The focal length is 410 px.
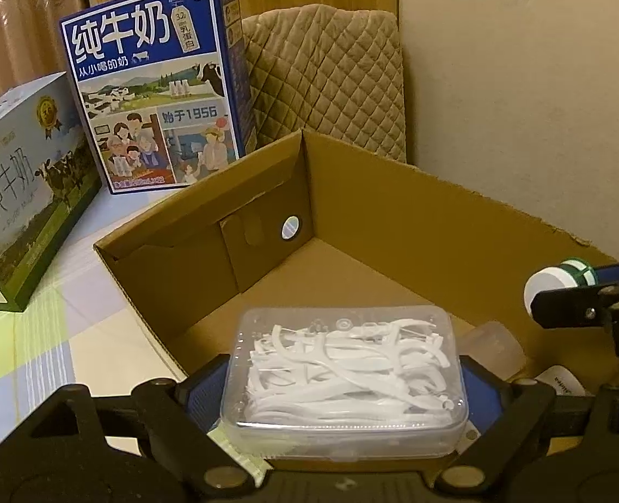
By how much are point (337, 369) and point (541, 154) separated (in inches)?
27.54

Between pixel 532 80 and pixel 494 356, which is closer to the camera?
pixel 494 356

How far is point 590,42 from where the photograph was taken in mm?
466

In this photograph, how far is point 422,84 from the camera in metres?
0.805

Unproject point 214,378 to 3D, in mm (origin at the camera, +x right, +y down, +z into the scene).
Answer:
(-30, 39, 120)

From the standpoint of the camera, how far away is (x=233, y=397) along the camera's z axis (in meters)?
0.126

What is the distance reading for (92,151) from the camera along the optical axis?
527mm

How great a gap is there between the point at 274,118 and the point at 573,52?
51.2 cm

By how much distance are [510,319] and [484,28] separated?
59.0 centimetres

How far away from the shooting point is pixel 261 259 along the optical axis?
394 millimetres

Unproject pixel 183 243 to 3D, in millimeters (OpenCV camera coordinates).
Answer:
(-102, -7, 319)

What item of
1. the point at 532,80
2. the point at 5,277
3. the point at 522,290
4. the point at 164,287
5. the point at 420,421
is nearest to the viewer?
the point at 420,421

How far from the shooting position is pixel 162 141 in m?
0.511

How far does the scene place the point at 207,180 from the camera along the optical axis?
0.313 meters

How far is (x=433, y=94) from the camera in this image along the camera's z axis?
0.798m

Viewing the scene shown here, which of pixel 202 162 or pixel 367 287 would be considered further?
pixel 202 162

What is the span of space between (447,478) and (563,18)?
70.8 centimetres
